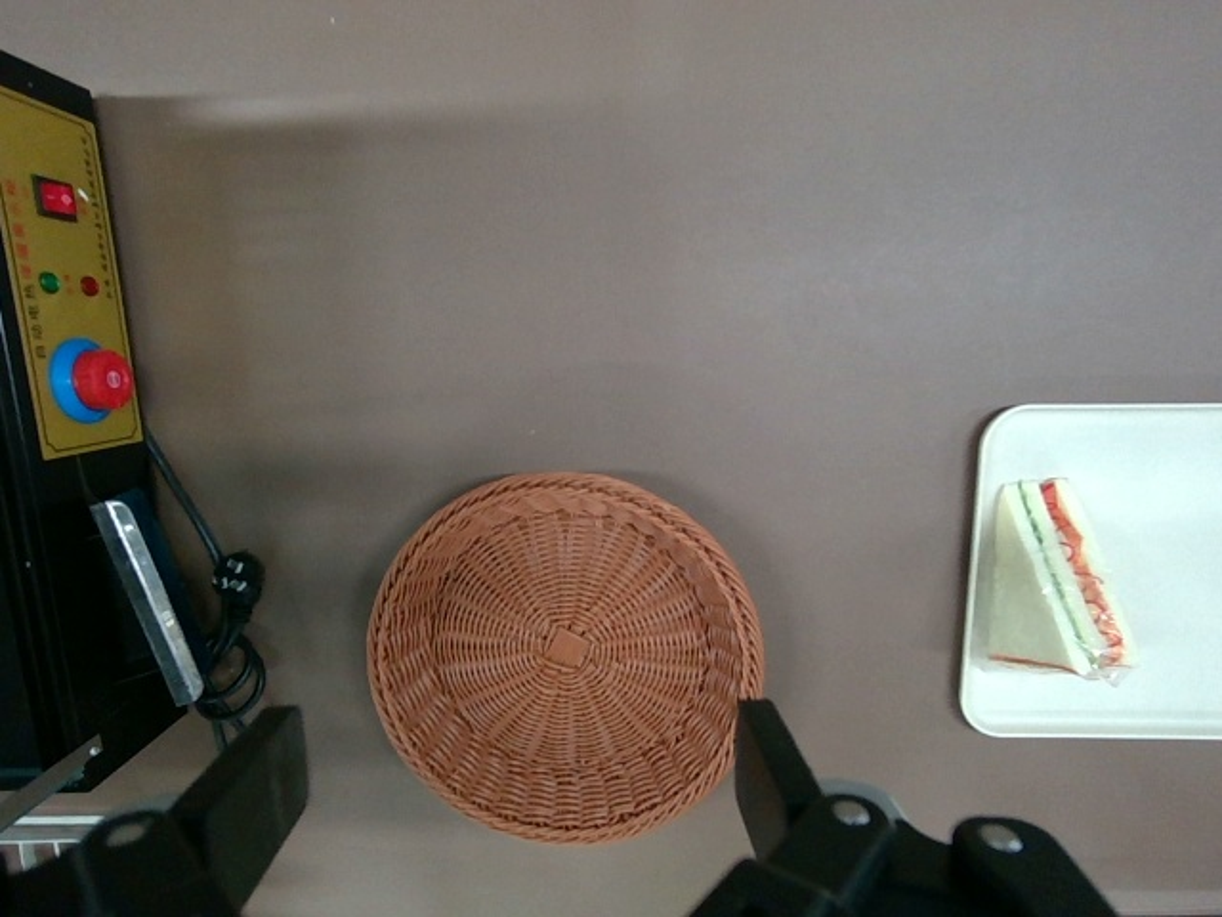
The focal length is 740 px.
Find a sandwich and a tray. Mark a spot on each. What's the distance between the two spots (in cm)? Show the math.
Sandwich: at (1058, 619), depth ≈ 49.9 cm
Tray: at (1142, 463), depth ≈ 55.2 cm
Offset in the image plane ≈ 14.3 cm
Depth offset = 55.2 - 49.9 = 5.3 cm
Total distance = √(offset in the image plane² + depth offset²) = √(14.3² + 5.3²) = 15.3 cm
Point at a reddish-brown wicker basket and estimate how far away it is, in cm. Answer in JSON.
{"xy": [566, 648], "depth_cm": 58.5}
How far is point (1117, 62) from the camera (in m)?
0.507
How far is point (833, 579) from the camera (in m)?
0.581
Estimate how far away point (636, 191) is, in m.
0.536
